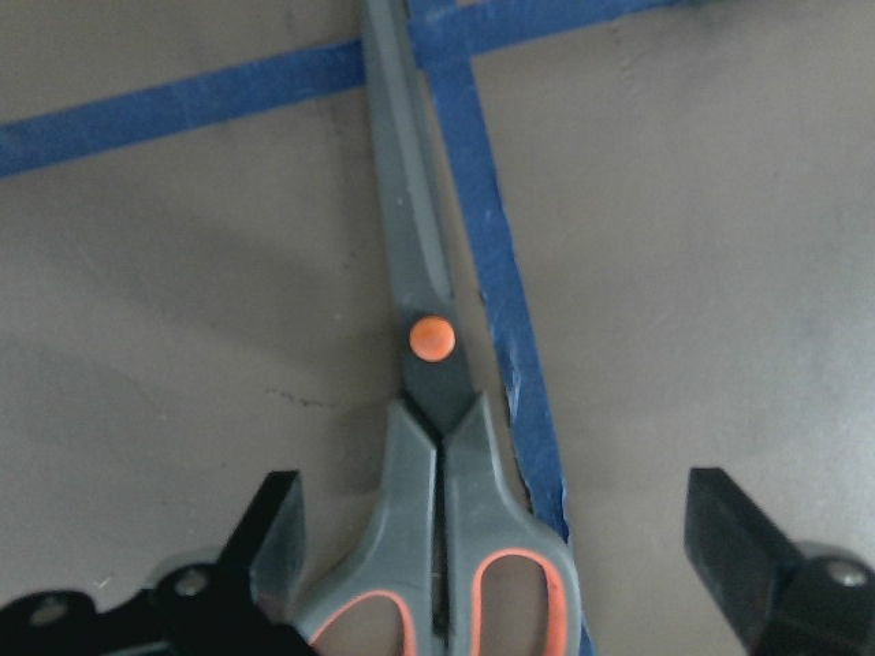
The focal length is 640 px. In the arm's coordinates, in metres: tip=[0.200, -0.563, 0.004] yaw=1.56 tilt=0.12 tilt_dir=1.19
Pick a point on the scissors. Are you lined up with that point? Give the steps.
Scissors: at (434, 397)
Going straight down, the gripper lands at: (495, 481)
Offset right in the picture ~ -0.014 m
Offset up in the picture ~ 0.023 m
Picture right, in the arm's axes = (cos(yaw), sin(yaw)) = (cos(1.56), sin(1.56)) = (0.011, 1.000)
Picture up, in the arm's axes = (-sin(yaw), cos(yaw)) = (-1.000, 0.011)
Move = offset right * picture right + offset up * picture up = -0.014 * (0.011, 1.000) + 0.023 * (-1.000, 0.011) = (-0.023, -0.014) m
New position = tip + move = (0.200, -0.563) + (-0.023, -0.014) = (0.177, -0.577) m
Length of the move = sqrt((-0.023)**2 + (-0.014)**2) = 0.027 m
Lined up (within 0.02 m)? 0.027 >= 0.02, so no
